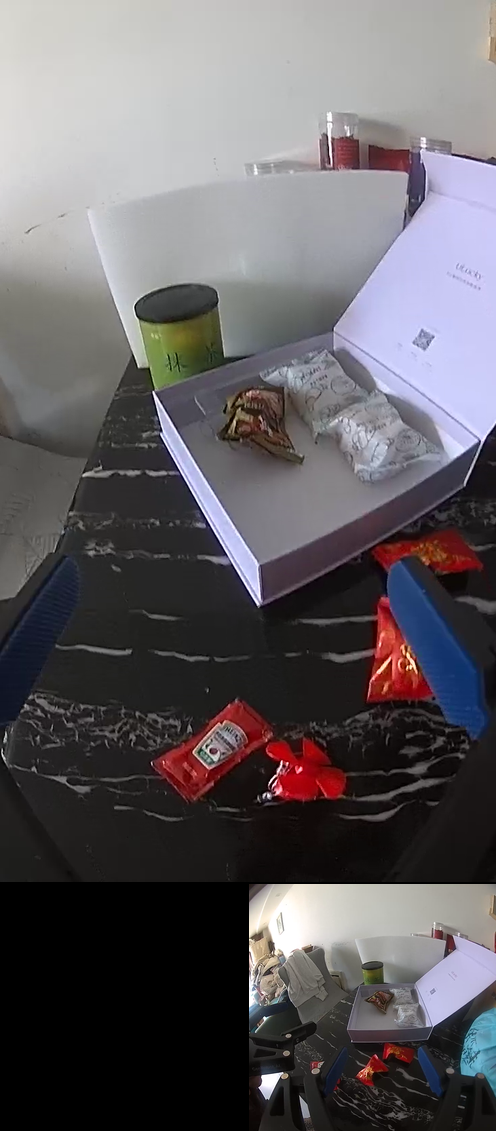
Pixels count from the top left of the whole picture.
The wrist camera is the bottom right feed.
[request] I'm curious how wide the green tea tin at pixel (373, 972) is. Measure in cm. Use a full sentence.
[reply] The green tea tin at pixel (373, 972) is approximately 8.2 cm in width.
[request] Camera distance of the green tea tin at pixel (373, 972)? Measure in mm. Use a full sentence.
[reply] The green tea tin at pixel (373, 972) lies at roughly 415 mm from the camera.
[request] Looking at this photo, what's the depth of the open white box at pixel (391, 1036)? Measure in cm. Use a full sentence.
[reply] The camera is separated from the open white box at pixel (391, 1036) by 30.6 cm.
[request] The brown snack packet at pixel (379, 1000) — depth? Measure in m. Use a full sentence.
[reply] Looking through the camera, the brown snack packet at pixel (379, 1000) is about 0.396 m away.
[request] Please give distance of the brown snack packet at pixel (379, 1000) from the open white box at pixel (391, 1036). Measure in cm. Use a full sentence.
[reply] The distance separating the brown snack packet at pixel (379, 1000) and the open white box at pixel (391, 1036) is roughly 14.3 cm.
